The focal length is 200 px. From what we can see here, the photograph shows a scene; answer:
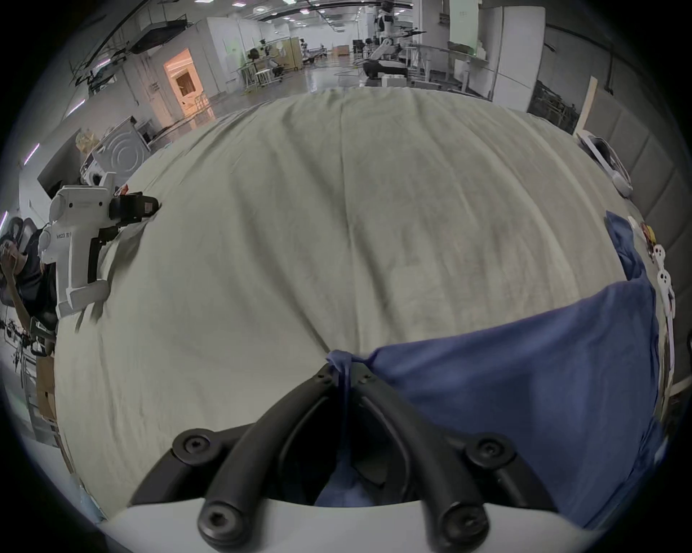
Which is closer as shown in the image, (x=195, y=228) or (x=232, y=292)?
(x=232, y=292)

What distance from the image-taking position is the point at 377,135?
0.212m

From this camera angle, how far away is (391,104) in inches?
11.37

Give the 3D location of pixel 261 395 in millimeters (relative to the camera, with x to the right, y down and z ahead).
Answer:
(-47, 66, 95)

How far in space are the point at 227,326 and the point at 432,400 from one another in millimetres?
137

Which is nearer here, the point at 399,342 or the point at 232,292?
the point at 399,342

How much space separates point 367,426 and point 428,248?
0.348 ft

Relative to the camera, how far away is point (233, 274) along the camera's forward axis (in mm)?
136

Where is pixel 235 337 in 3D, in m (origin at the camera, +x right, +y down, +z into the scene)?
(-0.069, 0.038, 0.113)

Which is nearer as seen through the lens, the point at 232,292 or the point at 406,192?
the point at 232,292

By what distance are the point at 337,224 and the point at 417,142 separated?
0.158m

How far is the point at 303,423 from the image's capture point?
0.059m

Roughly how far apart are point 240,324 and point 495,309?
155 mm

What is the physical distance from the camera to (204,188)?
8.56 inches

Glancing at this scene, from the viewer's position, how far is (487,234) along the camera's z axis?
4.83 inches

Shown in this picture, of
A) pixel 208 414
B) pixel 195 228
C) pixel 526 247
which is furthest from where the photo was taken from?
pixel 195 228

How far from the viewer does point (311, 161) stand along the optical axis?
0.194 meters

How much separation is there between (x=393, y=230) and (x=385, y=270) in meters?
0.032

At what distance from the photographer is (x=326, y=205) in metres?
0.154

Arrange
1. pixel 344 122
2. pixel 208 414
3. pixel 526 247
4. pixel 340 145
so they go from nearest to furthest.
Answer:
pixel 208 414 → pixel 526 247 → pixel 340 145 → pixel 344 122

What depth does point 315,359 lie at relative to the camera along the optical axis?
4.00 inches

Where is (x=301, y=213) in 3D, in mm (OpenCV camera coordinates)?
(-35, -51, 154)

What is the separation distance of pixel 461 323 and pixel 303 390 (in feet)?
0.285
